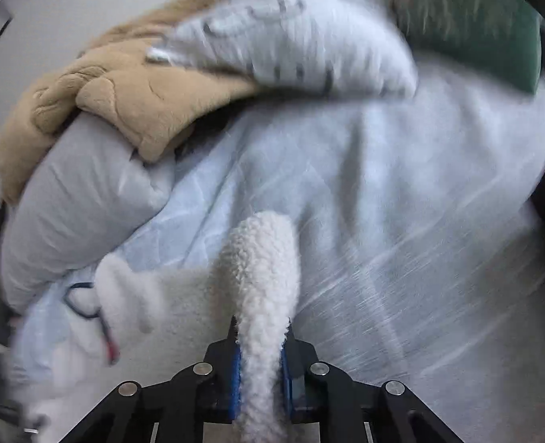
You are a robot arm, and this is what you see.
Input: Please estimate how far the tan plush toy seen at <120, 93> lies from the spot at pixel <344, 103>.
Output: 280 mm.
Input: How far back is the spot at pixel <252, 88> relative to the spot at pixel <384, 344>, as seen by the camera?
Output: 202 mm.
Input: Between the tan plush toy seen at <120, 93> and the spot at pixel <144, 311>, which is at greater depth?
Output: The tan plush toy seen at <120, 93>.
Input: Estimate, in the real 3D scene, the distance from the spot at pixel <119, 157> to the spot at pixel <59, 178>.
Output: 138 mm.
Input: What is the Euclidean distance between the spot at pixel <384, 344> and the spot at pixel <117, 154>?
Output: 350 mm.
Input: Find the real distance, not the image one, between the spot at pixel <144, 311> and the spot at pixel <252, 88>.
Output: 305 mm.
